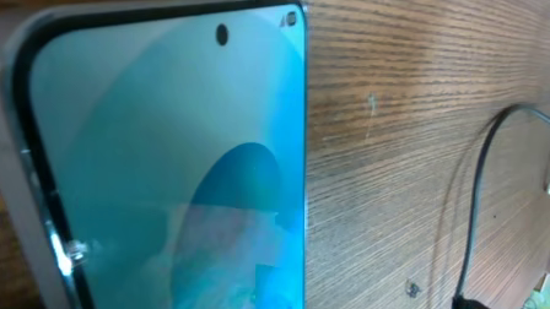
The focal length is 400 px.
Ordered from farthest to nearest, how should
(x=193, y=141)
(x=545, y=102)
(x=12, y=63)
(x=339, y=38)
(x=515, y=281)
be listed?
(x=515, y=281)
(x=545, y=102)
(x=339, y=38)
(x=193, y=141)
(x=12, y=63)

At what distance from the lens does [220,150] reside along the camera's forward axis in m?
0.078

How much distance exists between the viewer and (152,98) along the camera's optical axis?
6.5 centimetres

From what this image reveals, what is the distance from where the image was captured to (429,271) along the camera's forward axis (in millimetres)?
229

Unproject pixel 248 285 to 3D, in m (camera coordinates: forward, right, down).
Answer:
(0.095, -0.006, 0.031)

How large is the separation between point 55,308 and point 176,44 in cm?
4.7

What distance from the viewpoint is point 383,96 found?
0.139 metres

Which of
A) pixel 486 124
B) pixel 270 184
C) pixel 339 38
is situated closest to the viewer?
pixel 270 184

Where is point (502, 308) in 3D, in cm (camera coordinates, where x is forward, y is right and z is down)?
(47.5, 29.4, 19.9)

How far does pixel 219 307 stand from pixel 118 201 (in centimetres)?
3.8

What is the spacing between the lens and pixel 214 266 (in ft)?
0.274

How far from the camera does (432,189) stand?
0.194m

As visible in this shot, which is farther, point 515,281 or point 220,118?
point 515,281

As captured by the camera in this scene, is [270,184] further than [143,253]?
Yes

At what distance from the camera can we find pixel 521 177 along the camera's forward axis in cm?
32.4

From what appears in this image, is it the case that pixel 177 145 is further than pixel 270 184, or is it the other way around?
pixel 270 184

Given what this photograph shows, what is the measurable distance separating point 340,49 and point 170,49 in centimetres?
6.4

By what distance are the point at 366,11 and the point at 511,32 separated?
0.135m

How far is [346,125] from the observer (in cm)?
12.9

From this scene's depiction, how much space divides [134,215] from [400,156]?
0.120 metres

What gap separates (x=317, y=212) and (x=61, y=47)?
9.4 cm

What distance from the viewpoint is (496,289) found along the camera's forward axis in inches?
16.03

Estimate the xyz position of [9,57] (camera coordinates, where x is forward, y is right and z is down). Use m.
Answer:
(0.051, -0.031, -0.011)
